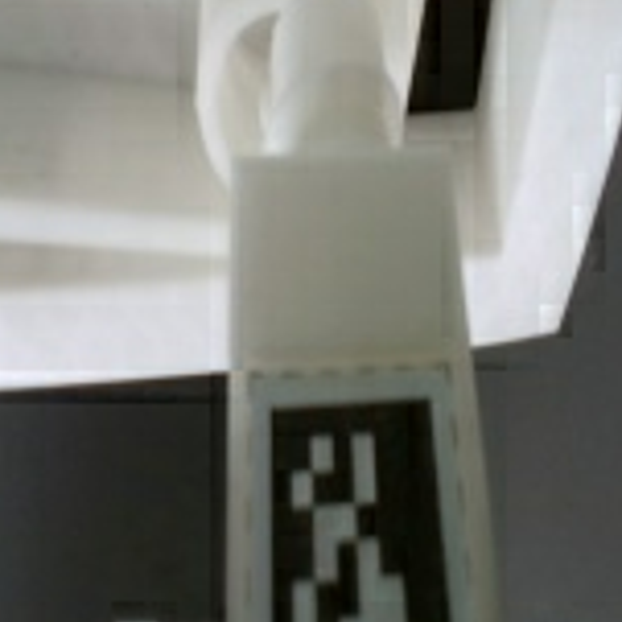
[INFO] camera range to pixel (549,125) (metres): 0.139
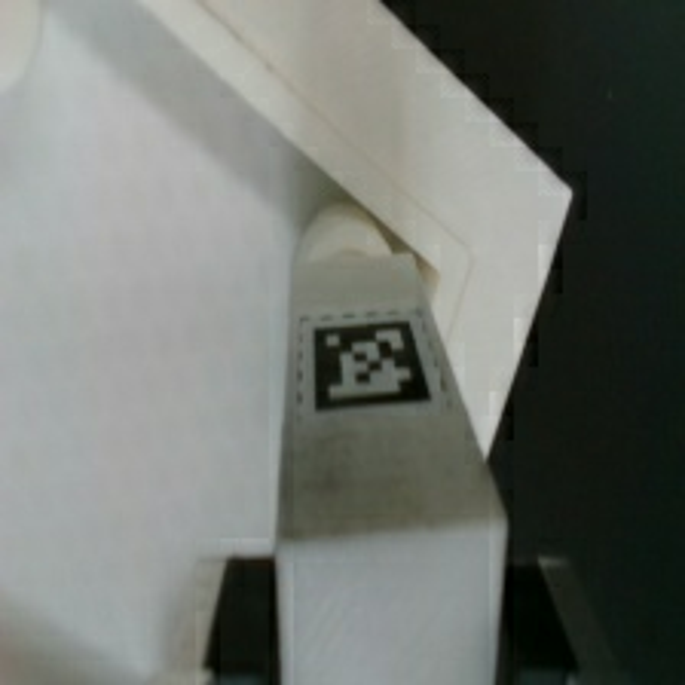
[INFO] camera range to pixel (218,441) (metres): 0.163
